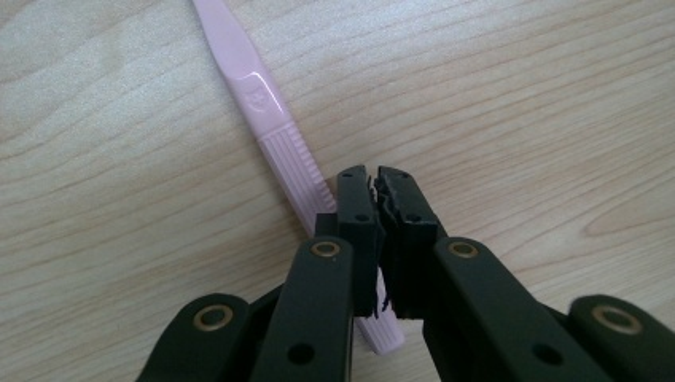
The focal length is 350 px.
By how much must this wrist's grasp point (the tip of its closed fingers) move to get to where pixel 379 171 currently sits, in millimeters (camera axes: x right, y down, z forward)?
(4, -9, 1)

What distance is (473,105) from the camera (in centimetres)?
11.8

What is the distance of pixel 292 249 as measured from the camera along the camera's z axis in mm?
113

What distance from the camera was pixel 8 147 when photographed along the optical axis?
0.09m

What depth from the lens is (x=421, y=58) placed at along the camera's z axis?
0.11m

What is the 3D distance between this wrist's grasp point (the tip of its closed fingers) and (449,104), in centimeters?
4.2

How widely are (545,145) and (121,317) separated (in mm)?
155

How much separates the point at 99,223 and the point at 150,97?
40 millimetres

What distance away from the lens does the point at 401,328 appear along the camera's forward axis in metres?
0.13

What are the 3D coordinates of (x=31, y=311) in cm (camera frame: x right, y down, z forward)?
(-9.0, 3.5, 10.0)

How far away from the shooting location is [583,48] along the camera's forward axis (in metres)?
0.12

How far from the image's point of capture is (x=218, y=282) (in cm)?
11.0

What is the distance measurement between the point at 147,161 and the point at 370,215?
2.68 inches

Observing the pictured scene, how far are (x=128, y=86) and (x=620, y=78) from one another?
16.8 centimetres

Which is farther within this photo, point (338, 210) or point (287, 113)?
point (287, 113)

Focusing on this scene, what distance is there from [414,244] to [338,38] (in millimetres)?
68

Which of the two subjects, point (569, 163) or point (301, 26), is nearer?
point (301, 26)

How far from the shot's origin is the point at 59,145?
95mm

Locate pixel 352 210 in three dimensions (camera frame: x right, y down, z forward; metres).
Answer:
(0.003, 0.005, 0.080)

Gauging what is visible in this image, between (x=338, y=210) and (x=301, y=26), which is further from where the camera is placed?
(x=301, y=26)

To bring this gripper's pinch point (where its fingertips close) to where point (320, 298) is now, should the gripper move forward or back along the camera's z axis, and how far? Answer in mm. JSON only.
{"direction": "back", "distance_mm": 52}

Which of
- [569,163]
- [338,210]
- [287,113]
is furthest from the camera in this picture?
[569,163]

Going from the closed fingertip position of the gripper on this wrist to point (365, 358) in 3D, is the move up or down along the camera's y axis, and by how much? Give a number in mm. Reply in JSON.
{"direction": "down", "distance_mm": 60}

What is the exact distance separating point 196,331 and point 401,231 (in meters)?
0.04

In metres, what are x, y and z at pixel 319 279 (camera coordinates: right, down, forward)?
(-0.003, 0.016, 0.064)

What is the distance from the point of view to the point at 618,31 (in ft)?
0.41

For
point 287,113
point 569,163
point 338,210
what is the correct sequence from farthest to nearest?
point 569,163 > point 287,113 > point 338,210
